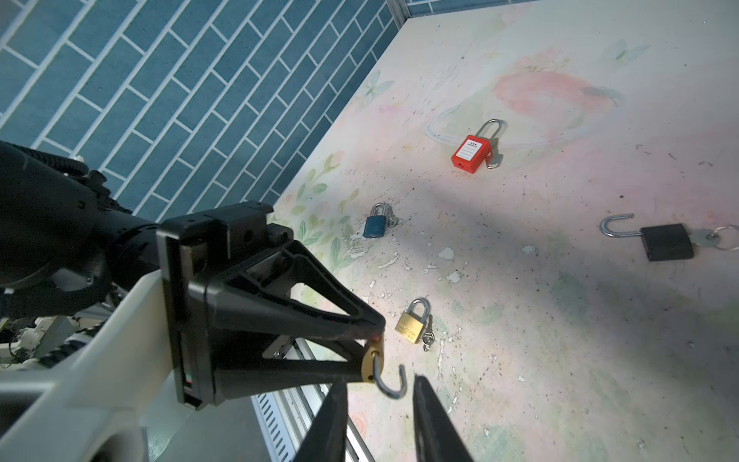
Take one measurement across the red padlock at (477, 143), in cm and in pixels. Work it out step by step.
Physical size ≈ 4.6 cm
Endpoints: (467, 135), (492, 154)
Size in pixels = √((492 - 467)² + (154 - 135)²) = 31 px
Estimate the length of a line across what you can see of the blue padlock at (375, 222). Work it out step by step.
Physical size ≈ 6.5 cm
Endpoints: (363, 233), (391, 209)
Size in pixels = √((391 - 363)² + (233 - 209)²) = 37 px
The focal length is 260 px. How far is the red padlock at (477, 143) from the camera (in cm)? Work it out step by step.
Depth = focal length × physical size / size in pixels = 260 × 4.6 / 31 = 38.6 cm
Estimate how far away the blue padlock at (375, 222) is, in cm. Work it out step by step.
Depth = focal length × physical size / size in pixels = 260 × 6.5 / 37 = 45.7 cm
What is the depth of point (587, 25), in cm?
39.7
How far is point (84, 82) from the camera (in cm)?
45.4
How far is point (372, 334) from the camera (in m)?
0.129
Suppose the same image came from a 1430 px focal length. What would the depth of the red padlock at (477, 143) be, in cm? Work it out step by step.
Depth = focal length × physical size / size in pixels = 1430 × 4.6 / 31 = 212.2 cm
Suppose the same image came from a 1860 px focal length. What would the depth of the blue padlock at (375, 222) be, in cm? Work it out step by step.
Depth = focal length × physical size / size in pixels = 1860 × 6.5 / 37 = 326.8 cm
